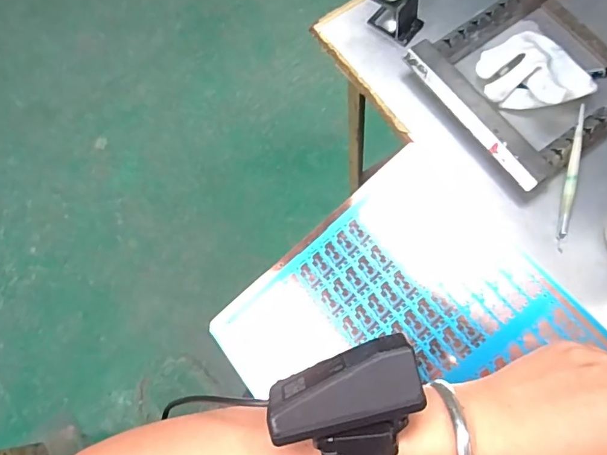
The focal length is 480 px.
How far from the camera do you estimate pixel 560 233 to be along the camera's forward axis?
0.460 meters

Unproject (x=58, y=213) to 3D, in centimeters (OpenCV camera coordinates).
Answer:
(-54.0, -3.1, 108.2)

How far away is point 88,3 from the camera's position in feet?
4.078

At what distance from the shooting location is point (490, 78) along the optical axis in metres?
0.510

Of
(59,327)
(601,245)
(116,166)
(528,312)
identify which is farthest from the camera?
(116,166)

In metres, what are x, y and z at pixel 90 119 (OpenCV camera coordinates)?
(-0.502, -0.255, 1.158)

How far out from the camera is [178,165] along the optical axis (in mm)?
1094

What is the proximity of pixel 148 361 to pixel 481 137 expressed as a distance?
2.558ft

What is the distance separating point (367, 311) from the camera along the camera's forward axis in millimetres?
393

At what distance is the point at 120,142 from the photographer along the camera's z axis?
1.132m

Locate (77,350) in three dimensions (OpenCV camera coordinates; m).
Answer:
(-0.455, 0.250, 0.983)

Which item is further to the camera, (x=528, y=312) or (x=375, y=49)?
(x=375, y=49)

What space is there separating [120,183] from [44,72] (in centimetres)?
36.9

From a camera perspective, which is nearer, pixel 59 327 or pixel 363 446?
pixel 363 446

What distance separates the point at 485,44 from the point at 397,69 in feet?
0.340

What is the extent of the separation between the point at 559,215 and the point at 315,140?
68.2 centimetres

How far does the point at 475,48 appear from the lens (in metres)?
0.531

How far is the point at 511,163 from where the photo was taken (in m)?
0.463

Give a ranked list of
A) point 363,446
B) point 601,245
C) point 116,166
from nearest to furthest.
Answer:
point 363,446 → point 601,245 → point 116,166

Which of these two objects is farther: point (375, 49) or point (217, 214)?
point (217, 214)

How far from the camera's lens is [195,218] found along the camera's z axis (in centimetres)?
105.0

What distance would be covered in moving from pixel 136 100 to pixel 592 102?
990 millimetres

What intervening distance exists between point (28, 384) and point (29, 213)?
1.207ft
